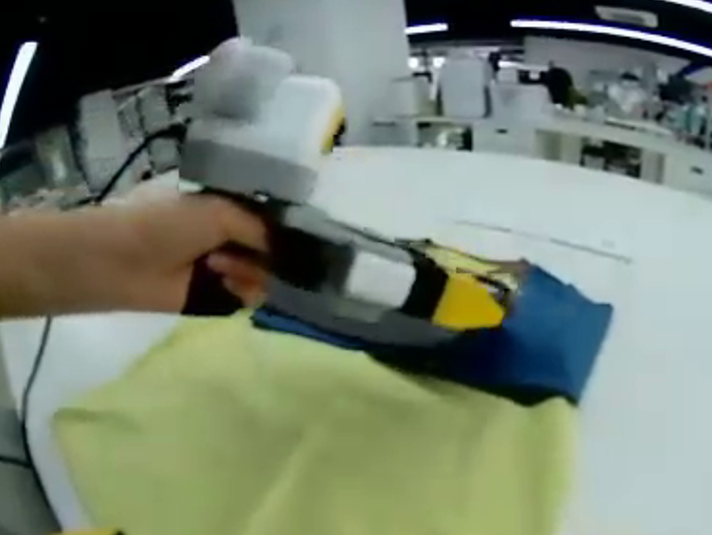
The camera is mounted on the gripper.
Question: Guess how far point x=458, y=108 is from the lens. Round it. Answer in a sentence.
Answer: In this image, the depth of point x=458, y=108 is roughly 2.42 m.

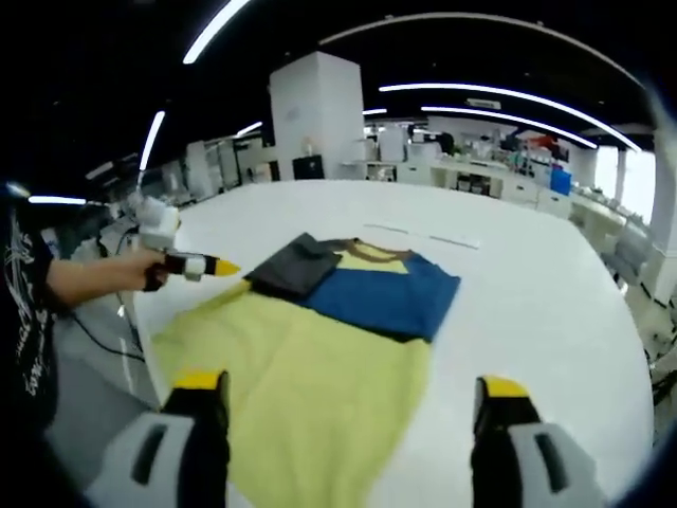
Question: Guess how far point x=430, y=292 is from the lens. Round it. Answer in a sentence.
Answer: In this image, the depth of point x=430, y=292 is roughly 0.30 m.

